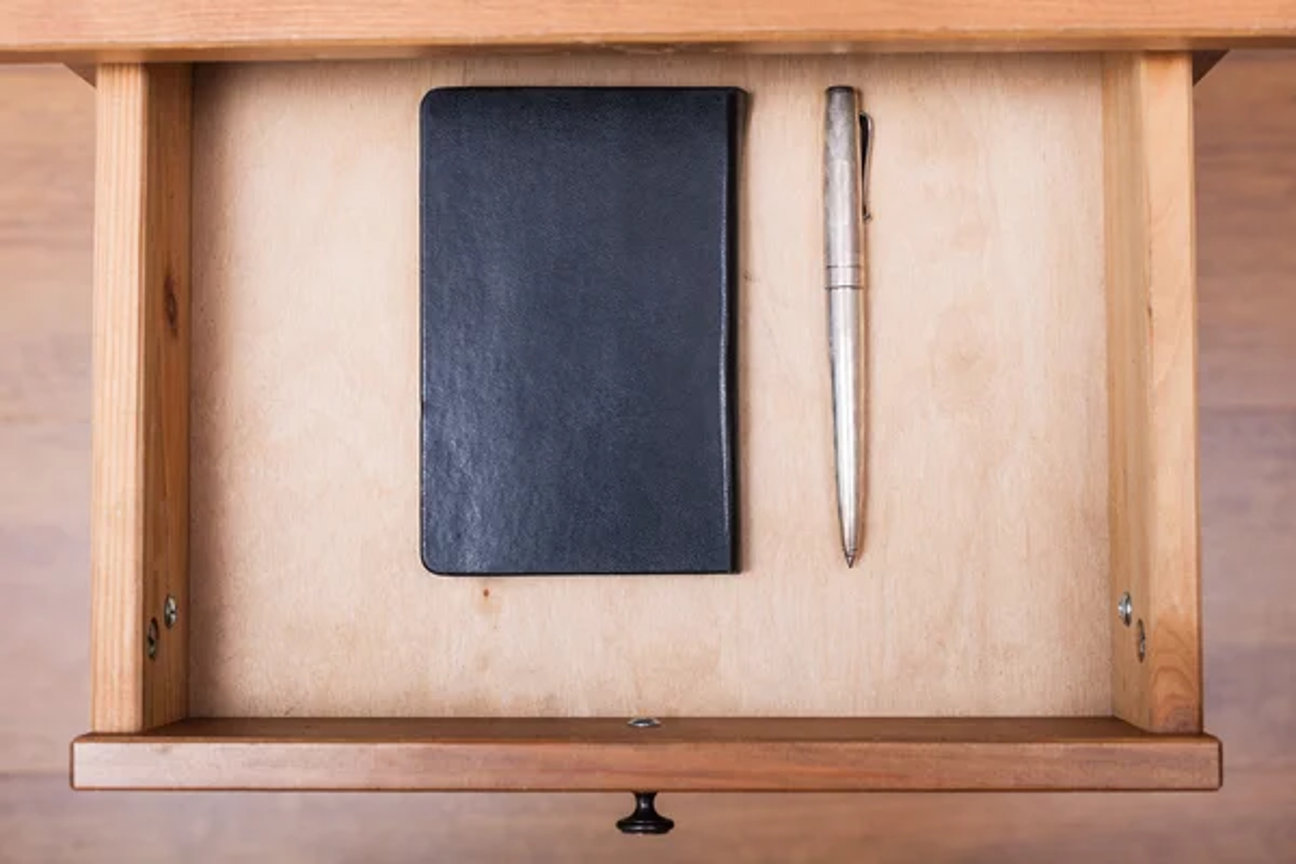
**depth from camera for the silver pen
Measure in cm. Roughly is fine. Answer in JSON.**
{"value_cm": 75}

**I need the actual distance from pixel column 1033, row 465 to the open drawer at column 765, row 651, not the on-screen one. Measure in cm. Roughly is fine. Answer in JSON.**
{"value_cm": 9}

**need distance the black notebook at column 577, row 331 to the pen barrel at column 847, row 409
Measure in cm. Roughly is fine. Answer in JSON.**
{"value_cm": 8}

